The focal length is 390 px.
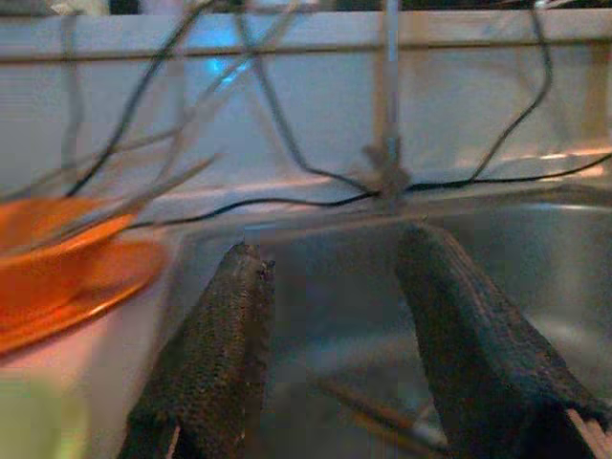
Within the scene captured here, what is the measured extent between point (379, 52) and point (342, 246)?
0.251 m

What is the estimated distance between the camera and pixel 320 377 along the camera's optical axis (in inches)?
17.48

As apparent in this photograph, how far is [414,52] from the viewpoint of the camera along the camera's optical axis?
50.5cm

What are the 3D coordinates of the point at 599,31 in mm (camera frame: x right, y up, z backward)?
(415, 285, -532)

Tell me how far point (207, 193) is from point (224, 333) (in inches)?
17.53

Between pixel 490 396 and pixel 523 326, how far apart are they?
0.013m

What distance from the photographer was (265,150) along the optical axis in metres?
0.494

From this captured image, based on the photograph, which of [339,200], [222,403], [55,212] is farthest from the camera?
[339,200]

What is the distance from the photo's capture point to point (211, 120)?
46.5 cm

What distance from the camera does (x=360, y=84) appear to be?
0.494 metres

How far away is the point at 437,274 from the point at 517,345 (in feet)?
0.074

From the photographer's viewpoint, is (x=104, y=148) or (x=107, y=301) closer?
(x=107, y=301)

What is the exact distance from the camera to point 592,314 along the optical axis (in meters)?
0.461

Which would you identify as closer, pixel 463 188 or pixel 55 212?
pixel 55 212

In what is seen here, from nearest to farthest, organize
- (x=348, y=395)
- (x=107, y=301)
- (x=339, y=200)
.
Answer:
(x=107, y=301) < (x=348, y=395) < (x=339, y=200)

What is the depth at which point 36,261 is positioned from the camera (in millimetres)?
218

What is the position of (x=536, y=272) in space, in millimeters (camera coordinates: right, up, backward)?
(301, -50, -494)

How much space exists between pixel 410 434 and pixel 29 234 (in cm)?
39.6

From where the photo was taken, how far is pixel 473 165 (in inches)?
22.62

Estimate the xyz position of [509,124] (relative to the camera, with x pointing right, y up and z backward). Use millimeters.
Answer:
(307, 163, -570)

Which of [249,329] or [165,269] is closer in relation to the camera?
[249,329]

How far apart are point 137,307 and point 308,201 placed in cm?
27.9

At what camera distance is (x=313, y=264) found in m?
0.444
